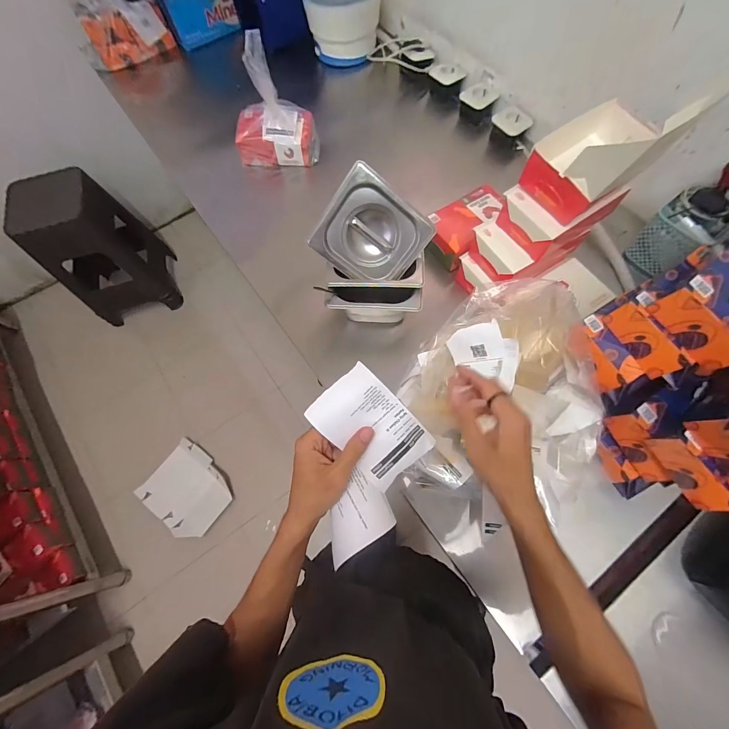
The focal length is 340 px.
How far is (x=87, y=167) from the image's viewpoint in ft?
6.562

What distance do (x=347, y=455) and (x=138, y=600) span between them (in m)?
1.404

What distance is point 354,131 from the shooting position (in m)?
1.157

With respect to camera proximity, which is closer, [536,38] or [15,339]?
[536,38]

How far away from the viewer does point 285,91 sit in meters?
1.259

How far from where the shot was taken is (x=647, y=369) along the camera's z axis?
483 millimetres

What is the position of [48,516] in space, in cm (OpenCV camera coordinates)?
(-103.6, 49.7, 109.8)

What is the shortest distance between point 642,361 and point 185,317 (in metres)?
1.819

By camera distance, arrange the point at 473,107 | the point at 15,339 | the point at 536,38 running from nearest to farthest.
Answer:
the point at 536,38 → the point at 473,107 → the point at 15,339

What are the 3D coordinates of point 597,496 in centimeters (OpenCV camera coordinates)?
(38.9, 22.0, 55.9)

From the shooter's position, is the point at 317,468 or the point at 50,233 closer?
the point at 317,468

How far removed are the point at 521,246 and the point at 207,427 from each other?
1325mm

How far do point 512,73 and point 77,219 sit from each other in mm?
1483

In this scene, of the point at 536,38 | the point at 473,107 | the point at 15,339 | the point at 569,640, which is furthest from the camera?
the point at 15,339

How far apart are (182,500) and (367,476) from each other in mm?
1281

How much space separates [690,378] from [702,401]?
52 mm

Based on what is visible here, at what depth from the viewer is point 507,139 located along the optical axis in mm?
851

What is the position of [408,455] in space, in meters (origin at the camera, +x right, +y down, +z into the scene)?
(0.046, 0.094, 0.346)

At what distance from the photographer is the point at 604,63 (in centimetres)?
68.5

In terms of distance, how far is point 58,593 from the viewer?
3.183 ft

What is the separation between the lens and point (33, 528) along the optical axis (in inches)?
40.88

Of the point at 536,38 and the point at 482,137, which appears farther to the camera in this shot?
the point at 482,137

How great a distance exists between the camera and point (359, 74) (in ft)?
3.425
